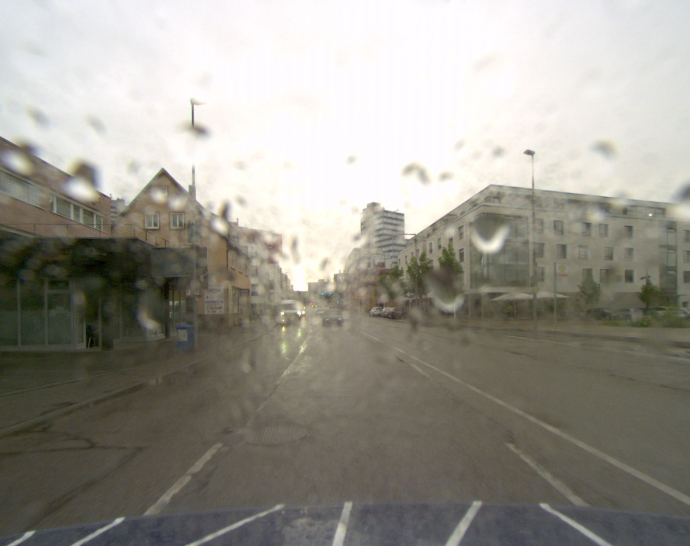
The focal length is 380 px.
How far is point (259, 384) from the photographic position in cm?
874

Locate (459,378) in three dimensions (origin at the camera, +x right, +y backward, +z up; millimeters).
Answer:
(2729, -8832, -2510)

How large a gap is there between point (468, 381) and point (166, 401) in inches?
253

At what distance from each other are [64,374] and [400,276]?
61.1m

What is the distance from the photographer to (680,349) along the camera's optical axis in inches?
500

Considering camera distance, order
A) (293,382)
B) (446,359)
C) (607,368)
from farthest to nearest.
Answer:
(446,359) > (607,368) > (293,382)

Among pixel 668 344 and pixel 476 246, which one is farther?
pixel 476 246

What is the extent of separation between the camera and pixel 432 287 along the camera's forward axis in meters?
64.0

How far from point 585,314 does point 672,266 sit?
25.4 m

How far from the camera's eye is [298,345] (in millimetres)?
17589

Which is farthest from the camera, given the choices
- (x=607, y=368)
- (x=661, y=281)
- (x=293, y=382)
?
(x=661, y=281)

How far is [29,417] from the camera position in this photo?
6.38 m

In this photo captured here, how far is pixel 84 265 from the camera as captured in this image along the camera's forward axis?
575 inches

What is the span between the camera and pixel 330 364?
1163cm

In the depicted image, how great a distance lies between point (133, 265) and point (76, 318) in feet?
9.59

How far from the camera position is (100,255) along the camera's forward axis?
14.8m

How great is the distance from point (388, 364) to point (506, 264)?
39000 millimetres

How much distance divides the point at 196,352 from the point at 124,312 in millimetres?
6254

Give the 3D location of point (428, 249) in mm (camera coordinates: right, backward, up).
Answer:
(14297, -65559, 3729)

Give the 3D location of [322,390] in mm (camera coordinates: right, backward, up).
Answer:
(-469, -7826, -2473)

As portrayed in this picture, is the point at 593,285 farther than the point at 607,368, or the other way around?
the point at 593,285

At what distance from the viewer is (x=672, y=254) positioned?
183 feet

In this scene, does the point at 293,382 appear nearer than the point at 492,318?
Yes
